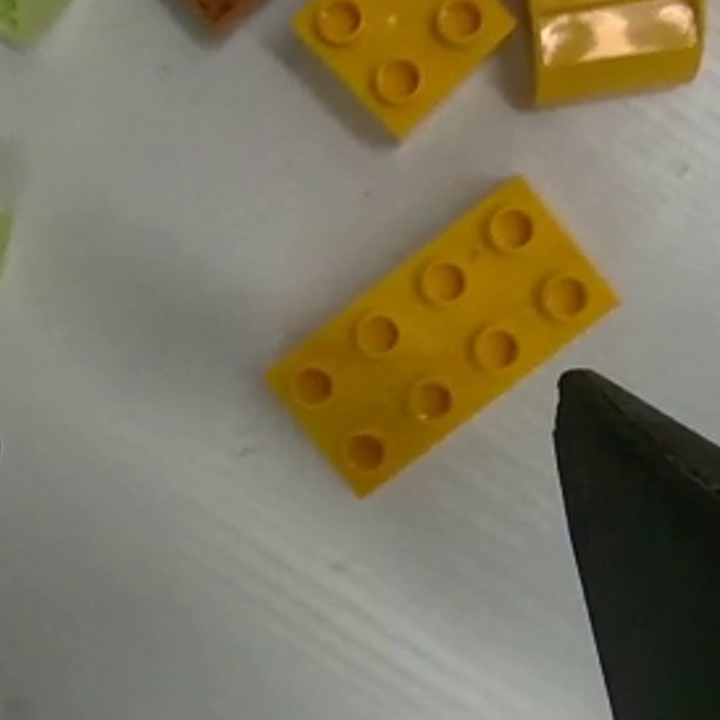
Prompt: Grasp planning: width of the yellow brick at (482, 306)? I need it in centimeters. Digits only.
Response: 3.1

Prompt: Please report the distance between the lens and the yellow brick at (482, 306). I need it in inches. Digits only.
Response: 7.8

